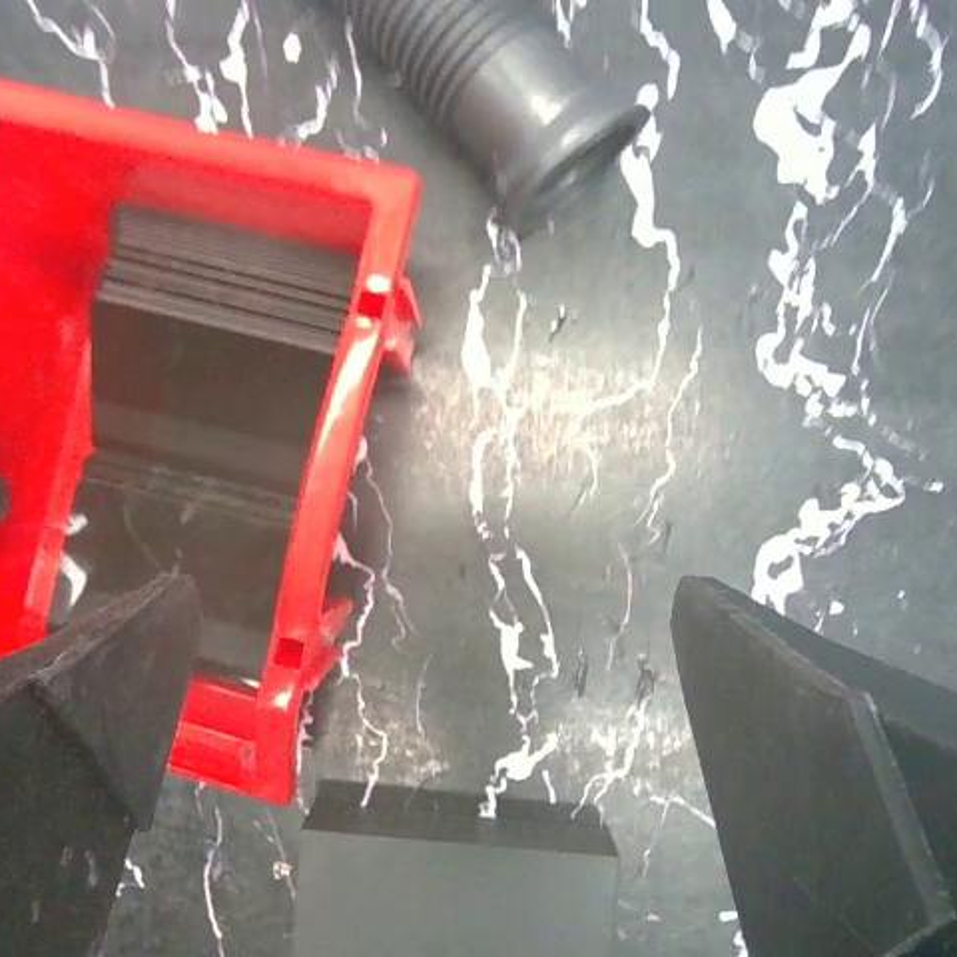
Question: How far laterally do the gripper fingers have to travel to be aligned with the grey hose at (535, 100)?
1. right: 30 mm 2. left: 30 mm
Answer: 1

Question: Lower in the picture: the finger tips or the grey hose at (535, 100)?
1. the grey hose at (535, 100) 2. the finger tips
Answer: 2

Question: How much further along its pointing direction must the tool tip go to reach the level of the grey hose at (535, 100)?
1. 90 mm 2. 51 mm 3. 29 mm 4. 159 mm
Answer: 4

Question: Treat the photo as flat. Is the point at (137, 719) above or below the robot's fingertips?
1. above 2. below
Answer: 2

